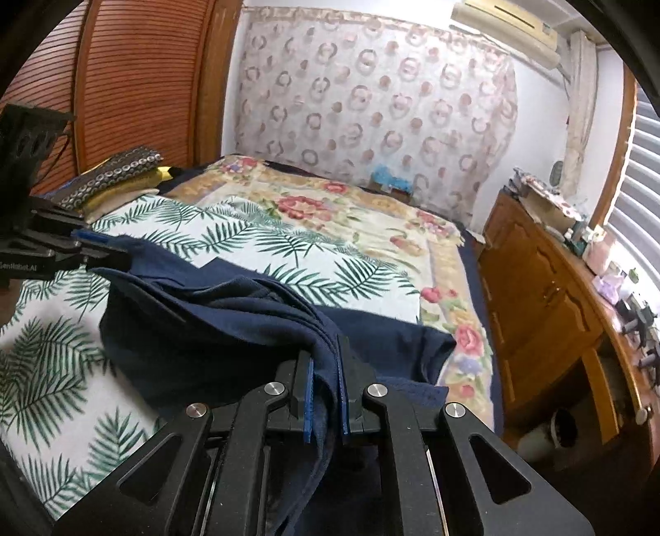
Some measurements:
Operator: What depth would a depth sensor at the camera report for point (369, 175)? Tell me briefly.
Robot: Looking through the camera, point (369, 175) is about 1.92 m away.
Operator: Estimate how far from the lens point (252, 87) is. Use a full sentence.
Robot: The distance from the camera to point (252, 87) comes out to 1.70 m.
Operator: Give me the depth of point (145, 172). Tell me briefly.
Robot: The distance from the camera to point (145, 172) is 0.40 m.
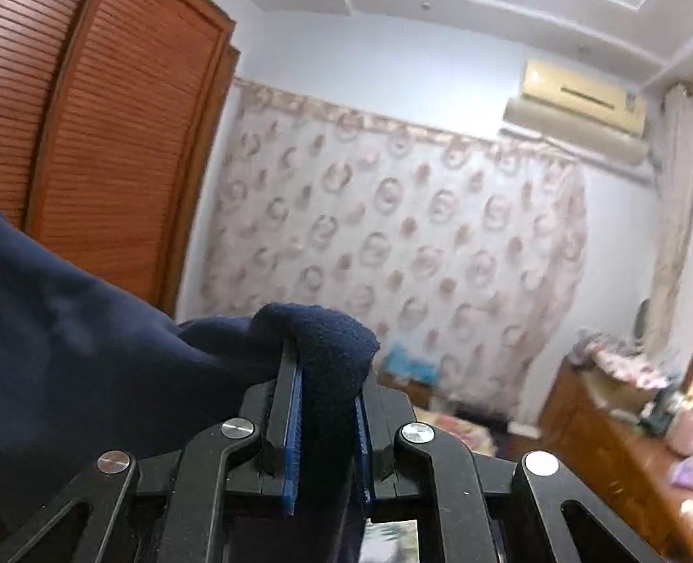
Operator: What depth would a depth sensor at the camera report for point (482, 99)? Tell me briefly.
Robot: Looking through the camera, point (482, 99) is about 2.09 m away.
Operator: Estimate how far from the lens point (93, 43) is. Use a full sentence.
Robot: The distance from the camera to point (93, 43) comes out to 0.86 m.
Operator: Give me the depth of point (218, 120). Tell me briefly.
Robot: The distance from the camera to point (218, 120) is 2.33 m.
